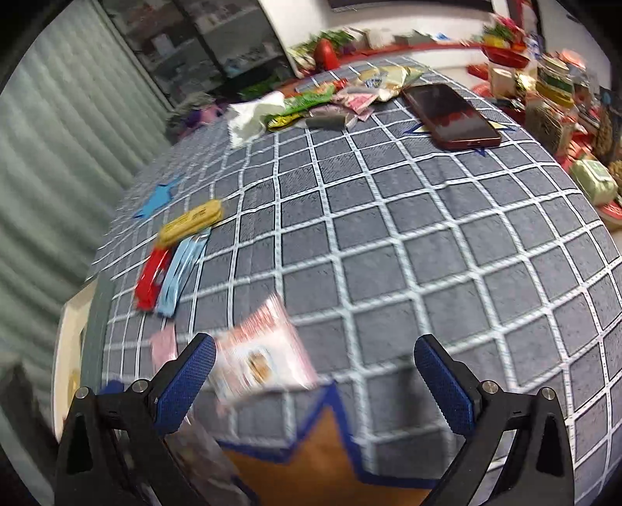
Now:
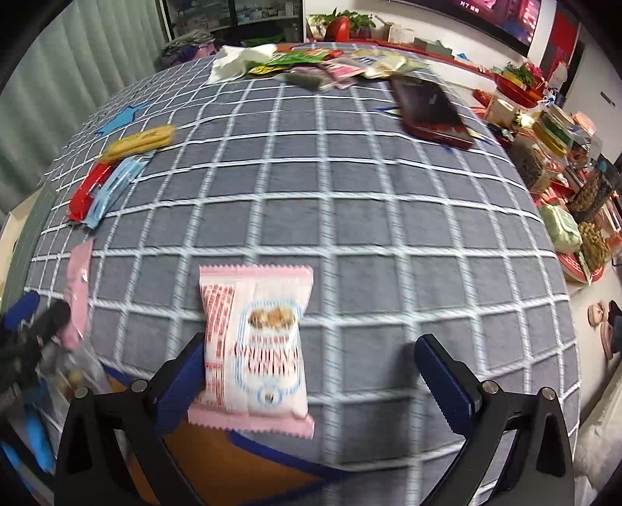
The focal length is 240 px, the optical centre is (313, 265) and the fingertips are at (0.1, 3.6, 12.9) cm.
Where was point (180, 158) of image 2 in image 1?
[240, 231]
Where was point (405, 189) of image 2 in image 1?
[462, 211]
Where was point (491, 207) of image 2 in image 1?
[537, 199]
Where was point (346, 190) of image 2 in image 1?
[413, 228]
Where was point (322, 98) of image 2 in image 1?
[352, 136]
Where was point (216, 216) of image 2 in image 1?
[300, 283]
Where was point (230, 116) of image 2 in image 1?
[273, 177]
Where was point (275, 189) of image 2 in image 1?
[348, 244]
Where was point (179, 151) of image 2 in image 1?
[235, 224]
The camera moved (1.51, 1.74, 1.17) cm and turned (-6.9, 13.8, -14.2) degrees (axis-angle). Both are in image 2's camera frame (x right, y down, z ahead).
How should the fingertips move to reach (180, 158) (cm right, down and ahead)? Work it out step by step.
Same point in image 1: (240, 231)
Lens distortion: too large to triangulate
Depth by eye ≈ 17.2 cm
Right of the camera ≈ -11.6 cm
Down from the camera ≈ -9.4 cm
From the fingertips = (right, down, depth) - fingertips = (-11.6, -9.4, 17.2) - (0.1, 3.6, 12.9) = (-11.7, -13.0, 4.3) cm
Between the fingers? no
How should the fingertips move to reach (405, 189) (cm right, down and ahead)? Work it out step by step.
Same point in image 1: (462, 211)
Lens distortion: too large to triangulate
Depth by eye ≈ 15.1 cm
Right of the camera ≈ 6.4 cm
Down from the camera ≈ -5.2 cm
From the fingertips = (right, down, depth) - fingertips = (6.4, -5.2, 15.1) - (0.1, 3.6, 12.9) = (6.3, -8.8, 2.2) cm
Between the fingers? no
